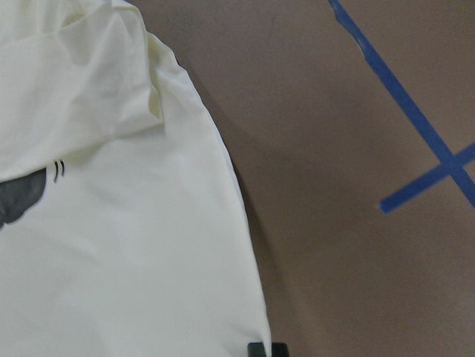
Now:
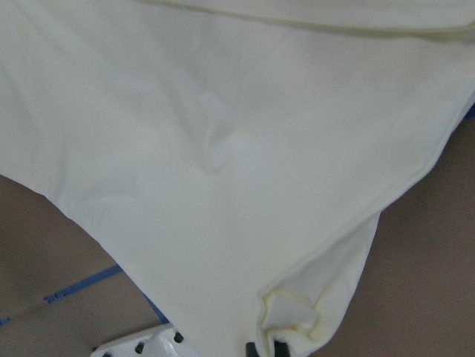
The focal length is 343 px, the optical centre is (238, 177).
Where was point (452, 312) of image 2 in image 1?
out of view
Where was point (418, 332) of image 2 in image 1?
out of view
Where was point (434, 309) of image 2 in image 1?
out of view
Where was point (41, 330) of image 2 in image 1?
out of view
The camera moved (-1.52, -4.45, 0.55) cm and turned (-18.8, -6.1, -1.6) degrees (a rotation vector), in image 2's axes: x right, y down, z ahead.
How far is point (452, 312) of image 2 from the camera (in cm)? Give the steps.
In image 1: out of view, so can't triangulate
Depth ≈ 26.3 cm
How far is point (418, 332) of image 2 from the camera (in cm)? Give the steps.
In image 1: out of view, so can't triangulate
Depth ≈ 27.5 cm
